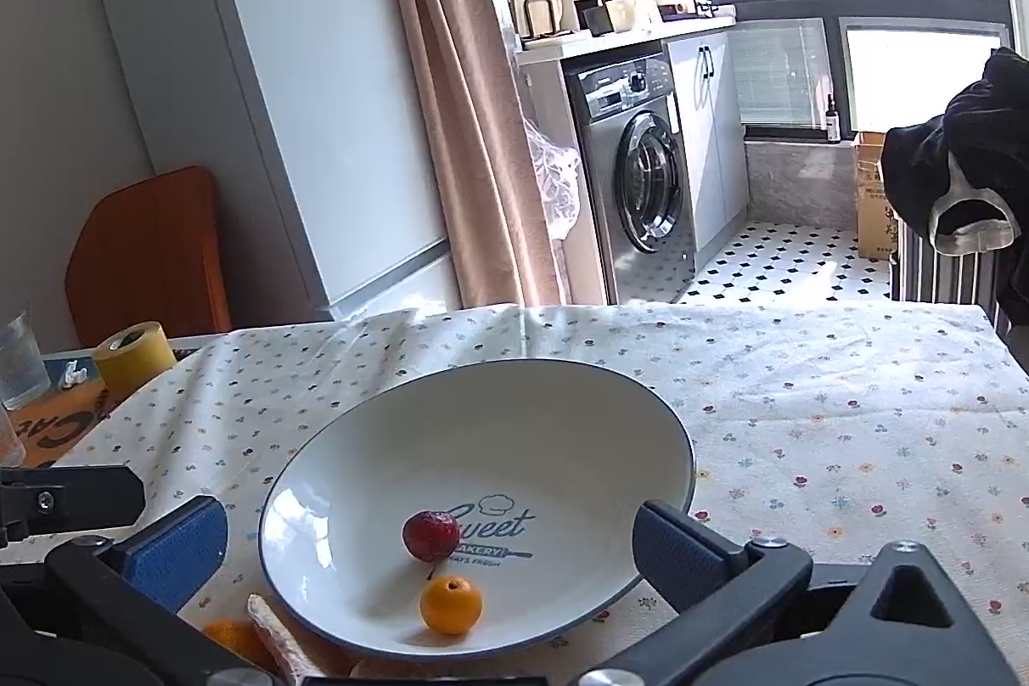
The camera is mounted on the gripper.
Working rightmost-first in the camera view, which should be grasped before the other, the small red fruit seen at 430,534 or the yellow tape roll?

The small red fruit.

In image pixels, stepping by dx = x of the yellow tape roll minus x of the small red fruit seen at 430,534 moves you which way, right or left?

Left.

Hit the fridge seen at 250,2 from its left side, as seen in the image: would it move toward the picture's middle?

Yes.

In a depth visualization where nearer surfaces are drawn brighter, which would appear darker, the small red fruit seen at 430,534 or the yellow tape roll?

The yellow tape roll.

